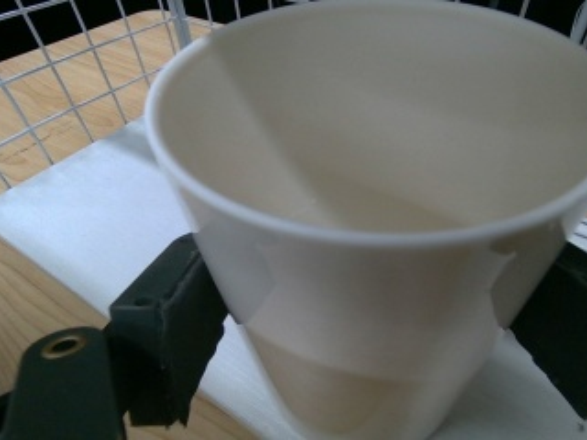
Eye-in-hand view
- distance camera to pixel x=254, y=61: 76 millimetres
- camera depth of pixel x=68, y=200: 212 millimetres
- the white sheet at x=76, y=220 camera range: 202 millimetres
- closer to viewer pixel x=320, y=136 vs pixel x=158, y=307: pixel x=158, y=307
- spatial distance pixel x=44, y=189 to pixel x=312, y=19: 197 millimetres
- pixel x=494, y=406/pixel x=44, y=189 closer to camera: pixel x=494, y=406
- pixel x=312, y=19 depth estimate: 77 millimetres
